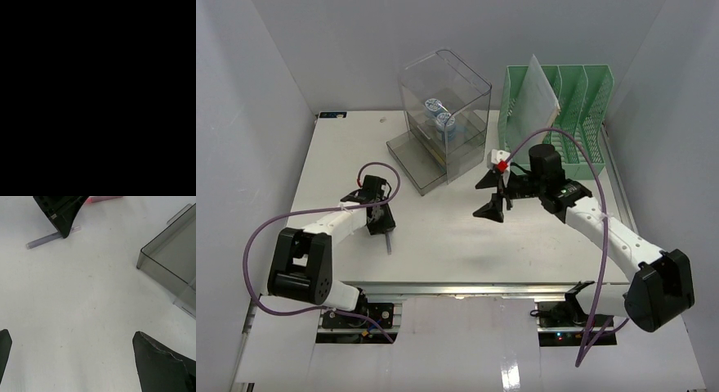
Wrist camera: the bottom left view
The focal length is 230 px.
### By how much, and which way, is the purple pen located at 44,239 off to the side of the gripper? [cm] Count right as positive.
-7.1

### How far must the jaws travel forward to reach the level of the purple pen located at 44,239? [cm]
32.5

